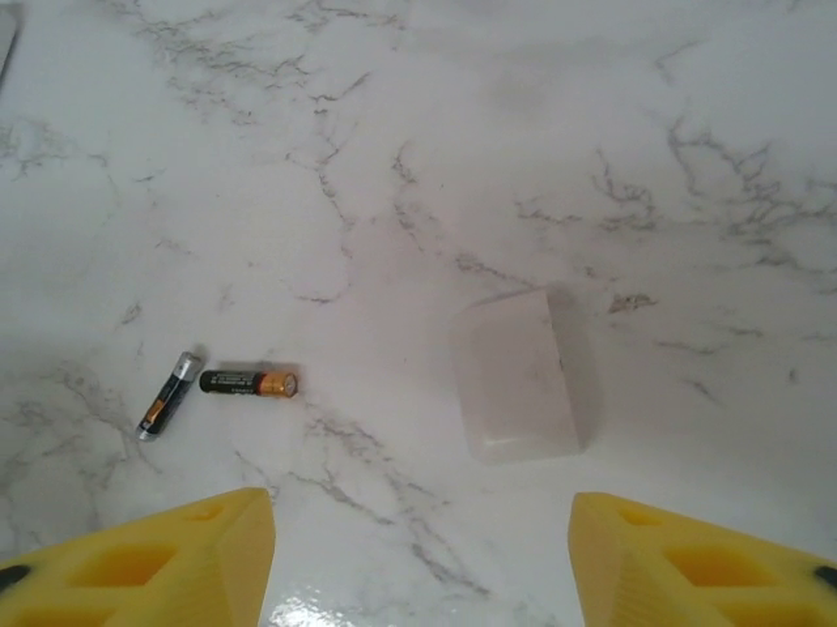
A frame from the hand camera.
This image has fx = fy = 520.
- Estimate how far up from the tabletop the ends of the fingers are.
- Roughly 0.086m
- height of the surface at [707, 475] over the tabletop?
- Roughly 0.000m
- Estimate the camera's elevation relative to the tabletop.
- Roughly 0.178m
